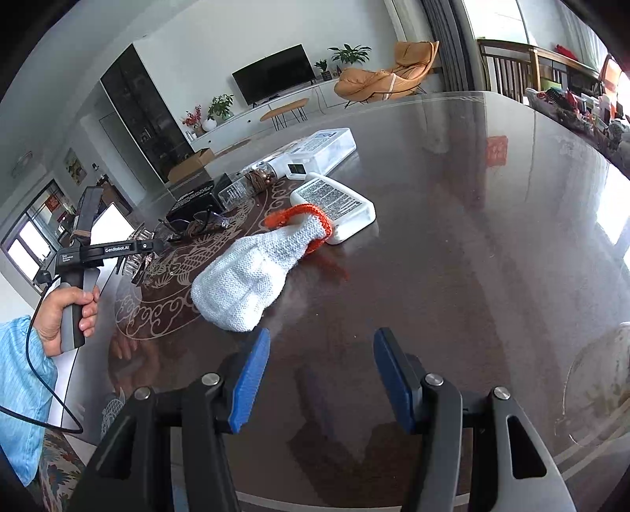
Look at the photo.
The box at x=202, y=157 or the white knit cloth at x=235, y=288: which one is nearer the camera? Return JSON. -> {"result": "white knit cloth"}
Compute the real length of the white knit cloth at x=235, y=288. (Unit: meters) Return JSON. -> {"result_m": 0.083}
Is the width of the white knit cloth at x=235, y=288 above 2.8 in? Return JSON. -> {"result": false}
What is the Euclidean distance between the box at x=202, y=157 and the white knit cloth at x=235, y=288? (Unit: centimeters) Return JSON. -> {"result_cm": 301.1}
